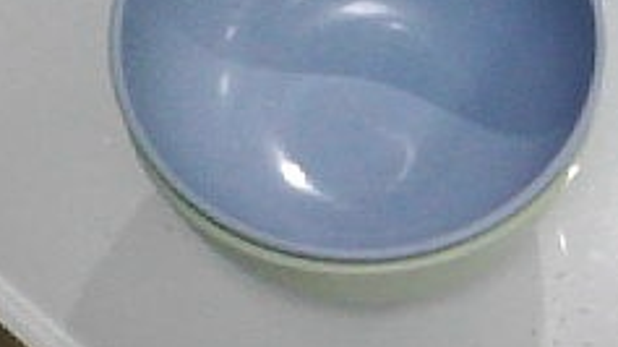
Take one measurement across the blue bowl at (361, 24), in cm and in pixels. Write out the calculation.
True size ≈ 13.4 cm
Opposite edges: (113, 50), (598, 50)
Size in the image = 598 - 113 = 485 px
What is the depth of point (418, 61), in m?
0.41
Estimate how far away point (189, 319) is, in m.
0.38
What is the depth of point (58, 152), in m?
0.42
